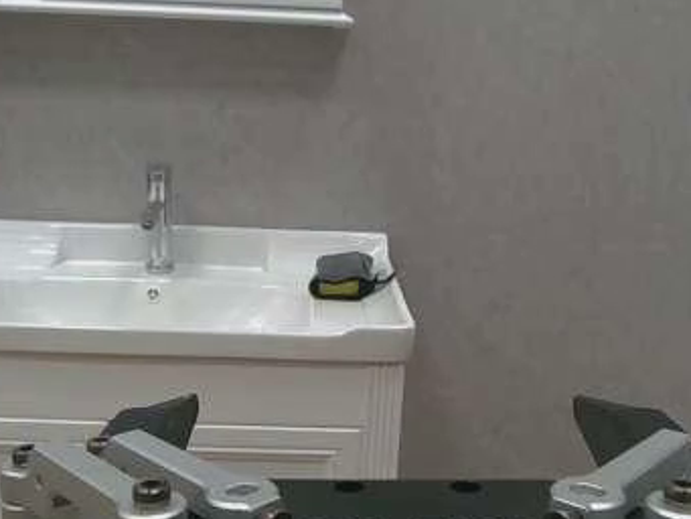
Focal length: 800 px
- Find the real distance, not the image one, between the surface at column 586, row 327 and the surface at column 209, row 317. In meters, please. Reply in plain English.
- The surface at column 586, row 327 and the surface at column 209, row 317 are 0.73 m apart.
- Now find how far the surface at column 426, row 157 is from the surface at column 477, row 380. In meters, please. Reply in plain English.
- The surface at column 477, row 380 and the surface at column 426, row 157 sit about 0.45 m from each other.
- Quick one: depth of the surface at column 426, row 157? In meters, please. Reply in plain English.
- The distance from the camera to the surface at column 426, row 157 is 1.45 m.
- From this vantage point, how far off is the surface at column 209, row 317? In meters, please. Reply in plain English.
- Measured from the camera, the surface at column 209, row 317 is 1.36 m away.
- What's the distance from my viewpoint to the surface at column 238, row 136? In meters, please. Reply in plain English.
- The surface at column 238, row 136 has a depth from the camera of 1.43 m.
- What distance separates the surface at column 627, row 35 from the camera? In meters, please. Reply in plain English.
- From the viewpoint of this photo, the surface at column 627, row 35 is 1.42 m away.
